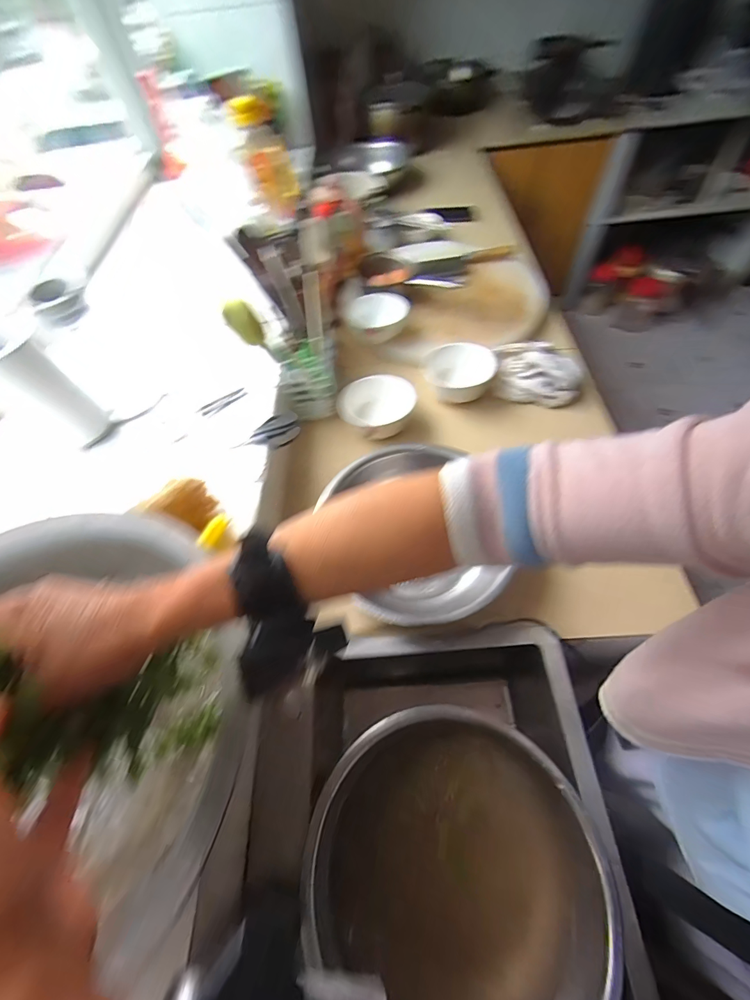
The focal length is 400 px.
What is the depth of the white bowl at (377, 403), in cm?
73.1
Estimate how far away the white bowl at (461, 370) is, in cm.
76.4
